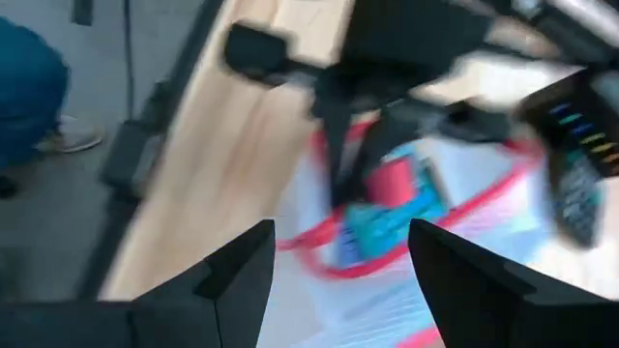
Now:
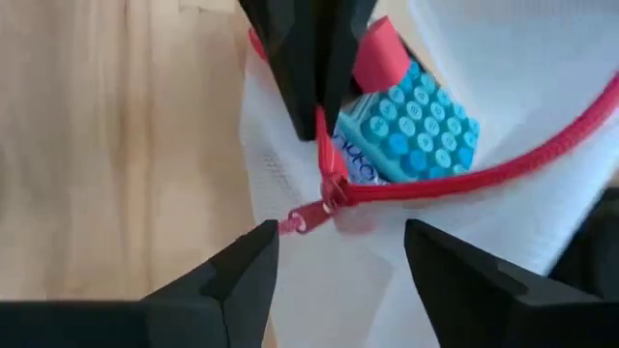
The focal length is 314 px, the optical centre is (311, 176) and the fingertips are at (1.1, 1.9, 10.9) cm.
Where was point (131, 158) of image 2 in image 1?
[227, 185]
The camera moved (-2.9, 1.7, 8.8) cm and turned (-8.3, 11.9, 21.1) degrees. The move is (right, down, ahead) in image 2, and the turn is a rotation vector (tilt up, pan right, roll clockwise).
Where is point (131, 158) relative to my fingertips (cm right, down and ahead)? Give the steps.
Same point in image 1: (227, 185)
Lens distortion: small
With the camera's turn undone = (227, 185) rotated by (8.3, -11.9, -21.1) degrees = (155, 184)
Shift in y = 184 − 158 = 26 px
Pixels from centre = 184 − 176 = 8 px
Depth = (focal length × move down − pixels from centre × move ahead) ÷ shift = (314 × 1.7 − 8 × 8.8) ÷ 26 = (533.8 − 70.4) ÷ 26 = 463.4 ÷ 26 = 17.8 cm
Right of the camera = (x − centre x) × depth ÷ focal length = (131 − 311) × 17.8 ÷ 314 = -10.2 cm
Down from the camera = (y − centre y) × depth ÷ focal length = (158 − 176) × 17.8 ÷ 314 = -1.0 cm
Offset = (right, down, depth) − fingertips = (-10.2, -1.0, 17.8) − (1.1, 1.9, 10.9) = (-11.3, -2.9, 6.9) cm
Between the fingers? no
